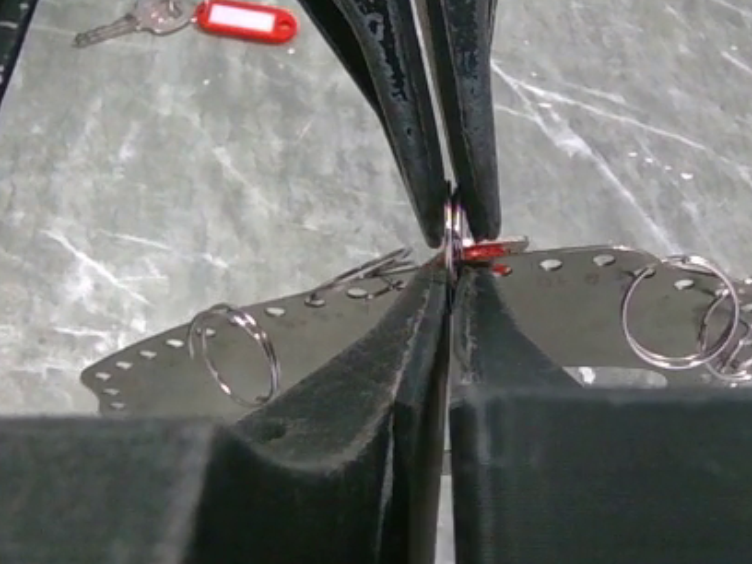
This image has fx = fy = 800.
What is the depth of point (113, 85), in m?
0.359
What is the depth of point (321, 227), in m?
0.347
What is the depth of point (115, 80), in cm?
36.1
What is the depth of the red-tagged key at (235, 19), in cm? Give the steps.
Real size ≈ 4.9 cm
Edge pixels: (196, 12), (296, 30)
Apparent size = √((296 − 196)² + (30 − 12)²) = 102 px
Distance = focal length × real size / apparent size = 800 × 4.9 / 102 = 38.4 cm
